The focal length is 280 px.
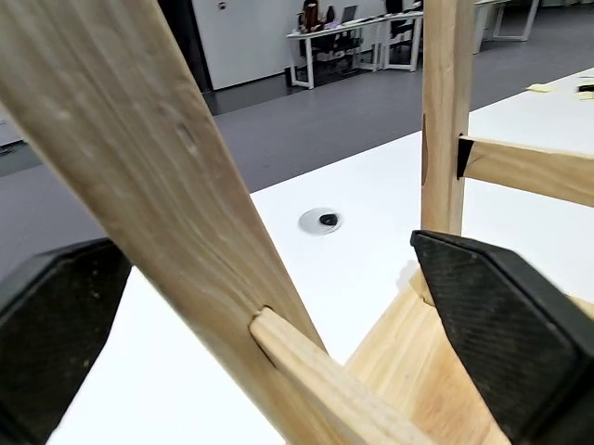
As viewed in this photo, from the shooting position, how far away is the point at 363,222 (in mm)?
396

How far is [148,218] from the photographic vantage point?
67 mm

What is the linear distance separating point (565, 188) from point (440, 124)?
0.071 metres

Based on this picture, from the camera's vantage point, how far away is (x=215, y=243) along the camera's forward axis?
81 millimetres

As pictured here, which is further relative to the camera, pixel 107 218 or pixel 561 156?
pixel 561 156

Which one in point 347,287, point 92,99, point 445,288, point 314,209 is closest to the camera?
point 92,99

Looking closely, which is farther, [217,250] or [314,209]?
[314,209]

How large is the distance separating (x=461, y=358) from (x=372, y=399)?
1.06 inches

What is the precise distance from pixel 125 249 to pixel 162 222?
0.010 meters

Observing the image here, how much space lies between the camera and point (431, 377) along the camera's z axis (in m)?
0.210

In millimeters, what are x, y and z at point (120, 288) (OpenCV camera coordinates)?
(-53, 16, 86)

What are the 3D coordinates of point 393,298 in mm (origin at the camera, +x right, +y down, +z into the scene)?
(98, 63, 281)

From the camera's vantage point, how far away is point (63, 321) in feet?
0.213

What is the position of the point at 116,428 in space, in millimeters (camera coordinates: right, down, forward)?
(-138, 150, 217)

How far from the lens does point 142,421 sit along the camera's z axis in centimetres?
21.8

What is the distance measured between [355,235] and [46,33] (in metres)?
0.350

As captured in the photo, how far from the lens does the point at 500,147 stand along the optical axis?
0.520 feet

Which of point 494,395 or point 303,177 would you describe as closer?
point 494,395

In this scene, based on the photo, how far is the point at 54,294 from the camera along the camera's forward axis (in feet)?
0.204

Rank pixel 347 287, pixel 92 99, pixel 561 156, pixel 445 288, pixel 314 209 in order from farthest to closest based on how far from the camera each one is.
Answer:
pixel 314 209, pixel 347 287, pixel 561 156, pixel 445 288, pixel 92 99

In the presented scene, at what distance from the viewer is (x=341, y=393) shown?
0.217ft

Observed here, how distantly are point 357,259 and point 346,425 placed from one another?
28.4cm
